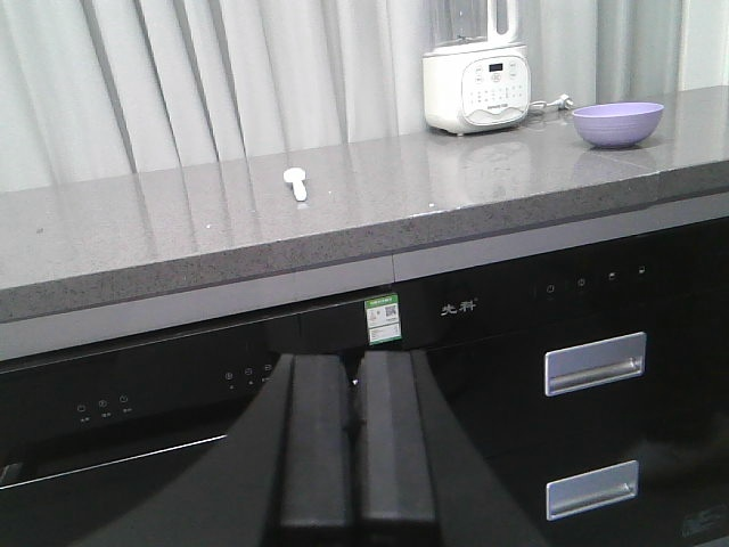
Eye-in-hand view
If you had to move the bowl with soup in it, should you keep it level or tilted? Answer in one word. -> Level
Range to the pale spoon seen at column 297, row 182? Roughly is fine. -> Approx. 0.87 metres
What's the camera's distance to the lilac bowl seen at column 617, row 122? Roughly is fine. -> Approx. 0.86 metres
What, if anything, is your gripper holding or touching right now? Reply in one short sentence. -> My gripper isn't holding or touching anything.
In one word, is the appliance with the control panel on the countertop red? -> White
